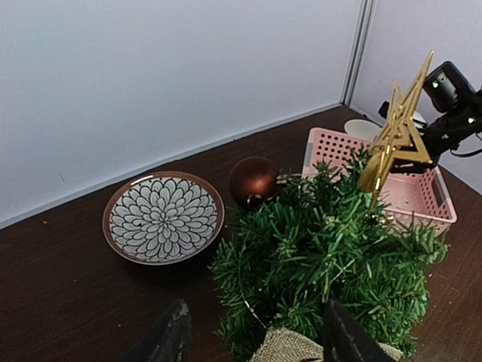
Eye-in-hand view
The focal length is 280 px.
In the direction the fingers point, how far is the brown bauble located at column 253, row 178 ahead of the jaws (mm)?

150

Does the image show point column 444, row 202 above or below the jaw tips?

Above.

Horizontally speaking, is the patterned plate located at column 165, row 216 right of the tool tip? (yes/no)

No.

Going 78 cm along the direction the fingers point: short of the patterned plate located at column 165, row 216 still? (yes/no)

No.

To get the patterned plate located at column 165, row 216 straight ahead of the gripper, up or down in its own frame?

down

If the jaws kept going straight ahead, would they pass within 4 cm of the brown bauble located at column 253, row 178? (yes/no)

Yes.

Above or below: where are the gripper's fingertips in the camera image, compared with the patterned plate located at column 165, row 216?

Below.

